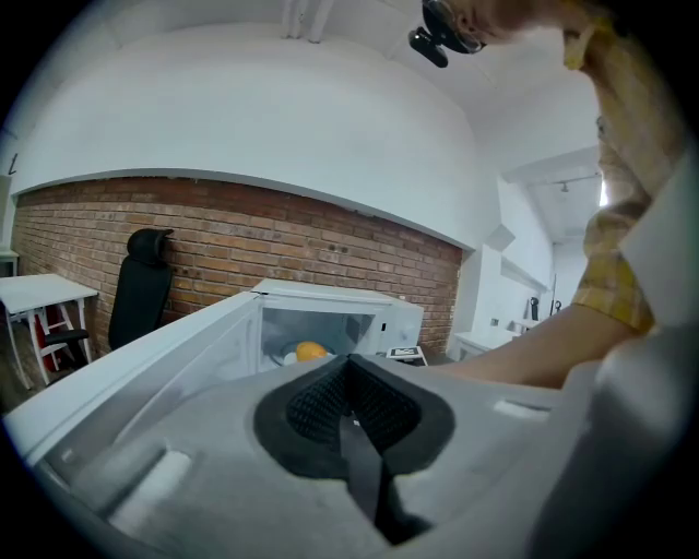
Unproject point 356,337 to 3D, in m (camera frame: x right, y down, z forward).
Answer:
(0.023, 0.199, 0.520)

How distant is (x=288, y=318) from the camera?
0.593 meters

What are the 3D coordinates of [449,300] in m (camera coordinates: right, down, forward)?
(0.830, 0.196, 1.241)

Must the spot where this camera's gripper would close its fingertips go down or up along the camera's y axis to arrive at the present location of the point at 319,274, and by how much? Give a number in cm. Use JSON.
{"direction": "up", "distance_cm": 6.8}

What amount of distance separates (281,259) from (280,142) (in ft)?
1.865

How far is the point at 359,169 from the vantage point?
756 mm

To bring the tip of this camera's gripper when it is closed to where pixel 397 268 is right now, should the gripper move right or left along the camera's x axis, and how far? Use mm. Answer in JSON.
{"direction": "right", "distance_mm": 297}

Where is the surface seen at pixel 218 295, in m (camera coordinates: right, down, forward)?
(-0.641, 0.089, 0.686)

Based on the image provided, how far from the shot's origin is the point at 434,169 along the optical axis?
933 mm

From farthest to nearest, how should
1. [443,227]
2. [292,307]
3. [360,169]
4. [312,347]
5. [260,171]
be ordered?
[443,227] > [360,169] > [260,171] > [312,347] > [292,307]

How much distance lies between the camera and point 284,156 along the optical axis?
2.054 feet

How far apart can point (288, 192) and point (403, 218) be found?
0.636 metres

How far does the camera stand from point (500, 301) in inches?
56.13

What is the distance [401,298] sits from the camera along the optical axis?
982mm

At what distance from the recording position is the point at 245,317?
0.238 m

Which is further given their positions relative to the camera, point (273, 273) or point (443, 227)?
point (443, 227)

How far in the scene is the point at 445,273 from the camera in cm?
120.3

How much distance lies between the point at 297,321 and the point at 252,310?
350mm

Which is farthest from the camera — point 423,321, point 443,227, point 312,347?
point 423,321

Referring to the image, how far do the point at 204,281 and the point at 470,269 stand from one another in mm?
1788

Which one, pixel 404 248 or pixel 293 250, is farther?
pixel 404 248

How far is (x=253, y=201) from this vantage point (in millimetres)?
716

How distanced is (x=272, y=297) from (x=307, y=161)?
674 mm

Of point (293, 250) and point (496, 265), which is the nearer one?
point (293, 250)

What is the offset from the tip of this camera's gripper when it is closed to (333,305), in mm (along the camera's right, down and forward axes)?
(-45, 13, 278)

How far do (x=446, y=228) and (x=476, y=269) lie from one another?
0.480 m

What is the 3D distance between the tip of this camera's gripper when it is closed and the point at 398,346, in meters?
0.372
